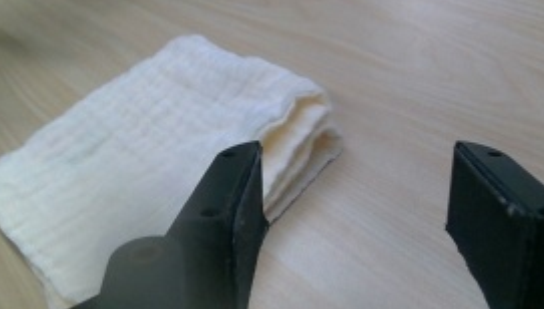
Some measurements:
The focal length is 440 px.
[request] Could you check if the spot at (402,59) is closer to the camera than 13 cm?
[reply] nope
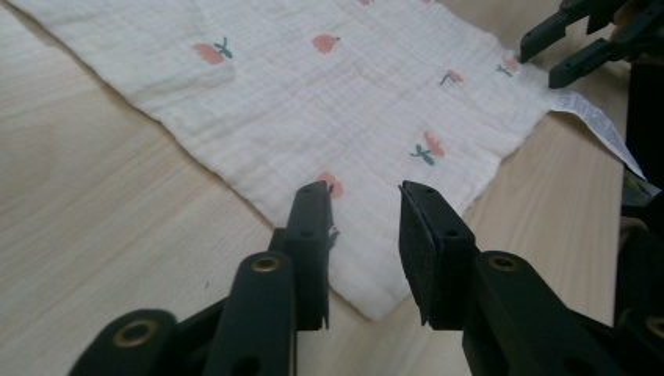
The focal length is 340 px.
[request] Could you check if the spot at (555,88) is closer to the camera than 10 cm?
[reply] nope
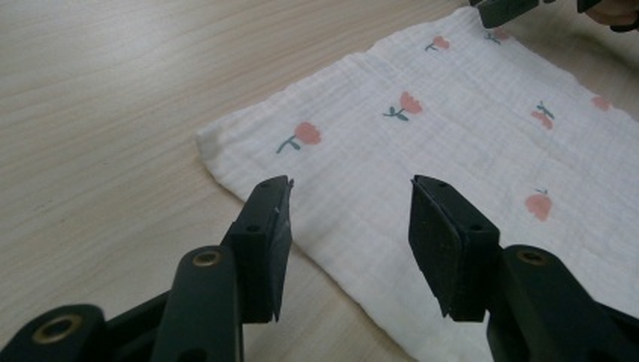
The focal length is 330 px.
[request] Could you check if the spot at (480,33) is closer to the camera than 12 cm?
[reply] nope
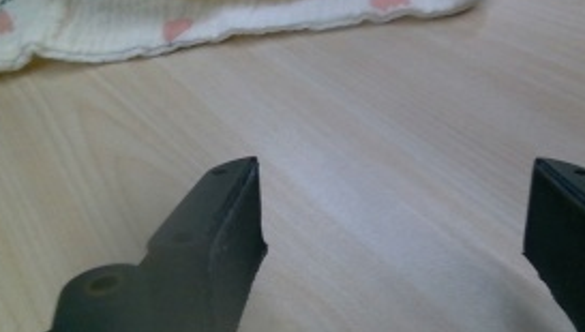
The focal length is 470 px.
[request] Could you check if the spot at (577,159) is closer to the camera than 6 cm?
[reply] nope
